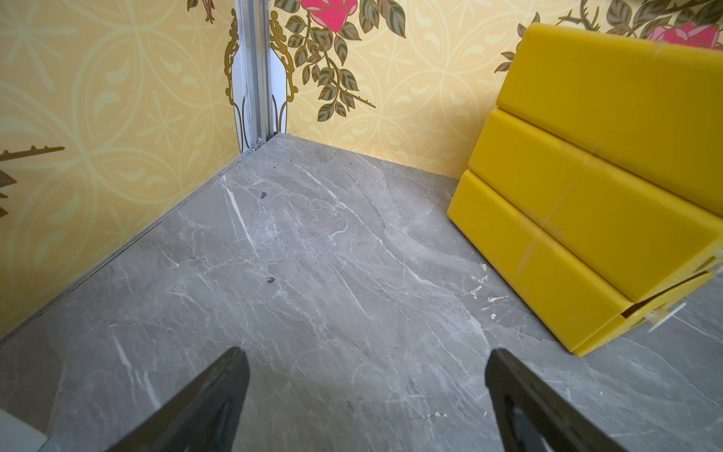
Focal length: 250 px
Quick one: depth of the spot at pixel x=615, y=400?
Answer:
Approximately 8.5 in.
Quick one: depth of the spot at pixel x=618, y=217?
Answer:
Approximately 7.6 in.
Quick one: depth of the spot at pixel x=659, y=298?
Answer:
Approximately 7.8 in.
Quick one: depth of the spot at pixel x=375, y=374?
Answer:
Approximately 7.8 in.
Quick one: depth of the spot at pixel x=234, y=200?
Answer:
Approximately 12.7 in.
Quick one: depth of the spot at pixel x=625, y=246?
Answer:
Approximately 7.5 in.
